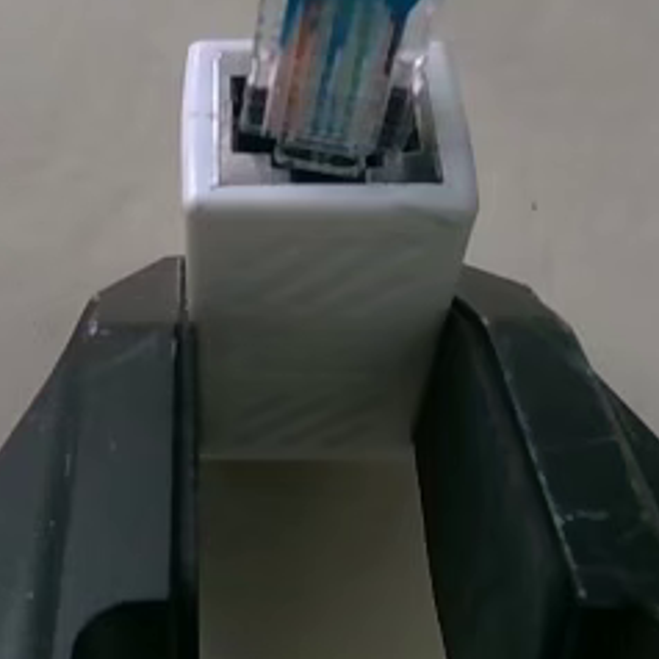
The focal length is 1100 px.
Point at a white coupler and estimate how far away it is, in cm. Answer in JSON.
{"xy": [322, 264], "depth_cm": 7.9}
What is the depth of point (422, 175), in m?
0.078
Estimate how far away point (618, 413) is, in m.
0.071
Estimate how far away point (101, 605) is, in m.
0.061
